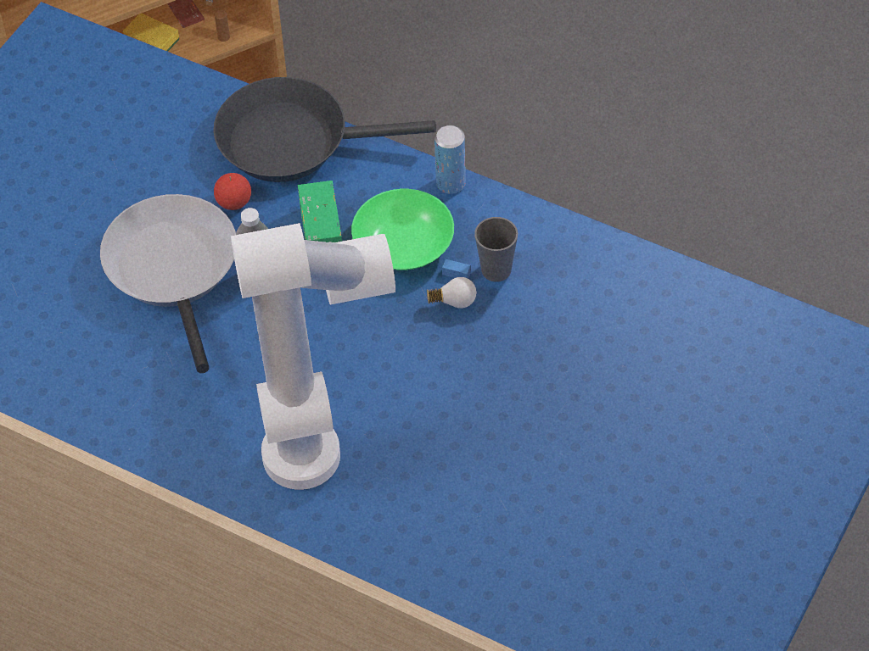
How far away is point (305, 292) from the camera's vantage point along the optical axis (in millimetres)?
3861

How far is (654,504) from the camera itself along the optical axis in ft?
11.775

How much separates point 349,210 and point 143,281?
0.389 m

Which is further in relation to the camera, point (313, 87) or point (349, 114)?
point (349, 114)

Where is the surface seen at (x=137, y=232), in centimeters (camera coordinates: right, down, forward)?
(-52.9, -16.5, 394.2)

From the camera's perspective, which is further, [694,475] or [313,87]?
[313,87]

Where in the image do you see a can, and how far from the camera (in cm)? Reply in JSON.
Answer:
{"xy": [450, 159], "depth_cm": 390.0}

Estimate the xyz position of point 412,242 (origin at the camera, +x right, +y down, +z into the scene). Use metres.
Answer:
(-0.040, -0.146, 3.914)

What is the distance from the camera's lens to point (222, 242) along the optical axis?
3.917 m

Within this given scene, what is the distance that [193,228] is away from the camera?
394.6cm

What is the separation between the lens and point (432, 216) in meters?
3.930

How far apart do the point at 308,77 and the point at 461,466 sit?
1.984 meters

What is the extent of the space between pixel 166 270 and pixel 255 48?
1313 mm

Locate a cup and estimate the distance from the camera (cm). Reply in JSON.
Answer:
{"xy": [496, 247], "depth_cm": 386.8}

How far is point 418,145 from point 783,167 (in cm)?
86.2

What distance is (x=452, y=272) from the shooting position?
3858 millimetres

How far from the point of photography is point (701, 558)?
352.8 cm

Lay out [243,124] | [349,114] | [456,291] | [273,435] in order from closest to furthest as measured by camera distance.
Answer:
[273,435] < [456,291] < [243,124] < [349,114]

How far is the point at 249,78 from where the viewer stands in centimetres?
508.5
